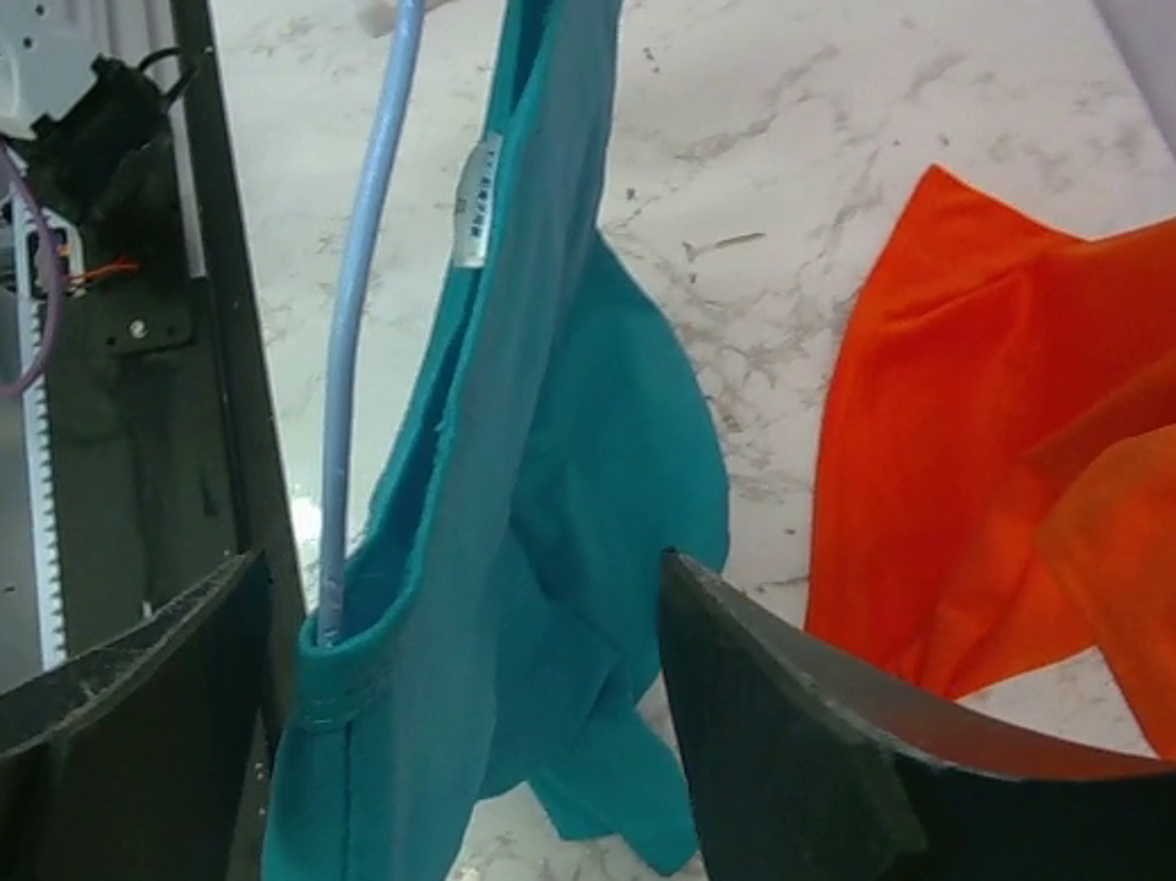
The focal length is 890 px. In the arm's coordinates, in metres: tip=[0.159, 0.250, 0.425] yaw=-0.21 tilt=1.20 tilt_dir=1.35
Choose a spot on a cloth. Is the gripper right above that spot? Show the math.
Cloth: pixel (1009, 499)
Going straight down, the gripper lands at: (446, 711)
Error right in the picture ~ 0.287 m
Error up in the picture ~ 0.097 m
Picture right, in the arm's axes = (cos(yaw), sin(yaw)) = (cos(-0.21), sin(-0.21)) = (0.978, -0.208)
Picture up, in the arm's axes = (-sin(yaw), cos(yaw)) = (0.208, 0.978)
Move = error right * picture right + error up * picture up = 0.287 * (0.978, -0.208) + 0.097 * (0.208, 0.978) = (0.301, 0.035) m
New position = tip + move = (0.159, 0.250) + (0.301, 0.035) = (0.460, 0.285) m
Distance to move = sqrt(0.301**2 + 0.035**2) = 0.303 m
Lined up (within 0.02 m)? 0.303 >= 0.02, so no
